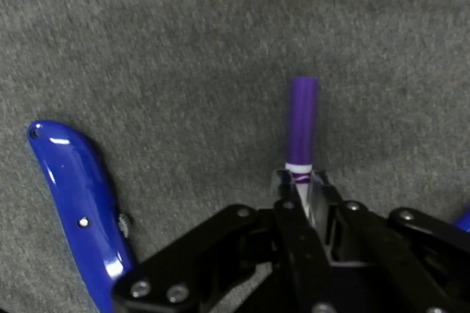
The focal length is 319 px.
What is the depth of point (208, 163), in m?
0.180
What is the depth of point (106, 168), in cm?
18.0
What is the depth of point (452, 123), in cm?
17.7
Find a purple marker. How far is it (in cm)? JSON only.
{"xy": [302, 121], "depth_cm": 16.6}
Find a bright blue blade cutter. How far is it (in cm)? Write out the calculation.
Position in the image: (78, 199)
Endpoints: (60, 222), (116, 200)
Apparent span = sqrt((116 - 60)^2 + (222 - 200)^2) = 60 px
Actual span ≈ 3.1 cm
Depth = focal length * actual span / apparent span = 319 * 3.1 / 60 = 16.5 cm
